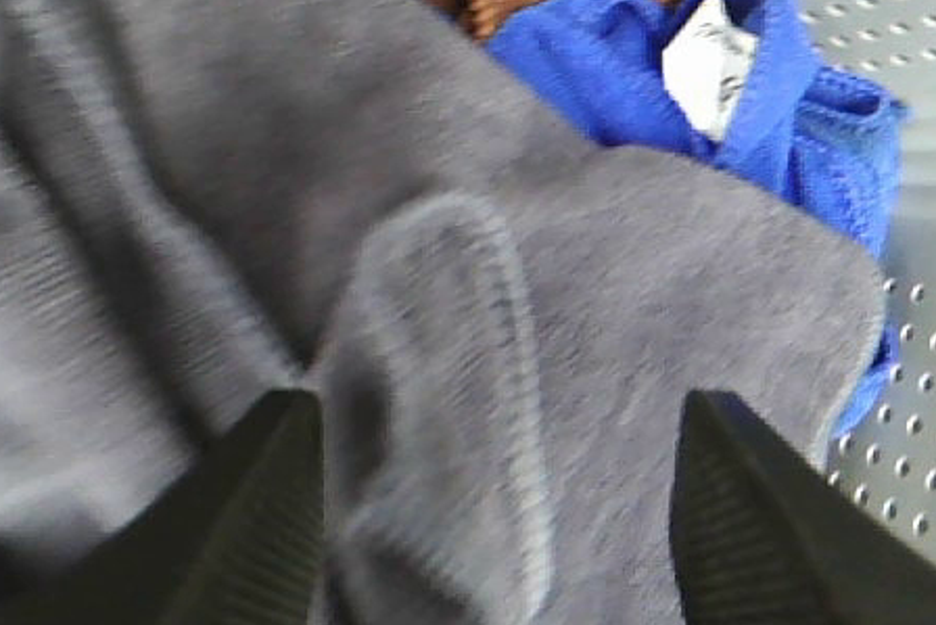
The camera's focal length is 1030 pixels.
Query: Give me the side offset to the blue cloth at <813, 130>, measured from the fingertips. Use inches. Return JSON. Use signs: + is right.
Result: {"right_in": 3.3}
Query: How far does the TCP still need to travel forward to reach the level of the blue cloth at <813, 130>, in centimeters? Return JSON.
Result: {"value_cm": 15.3}
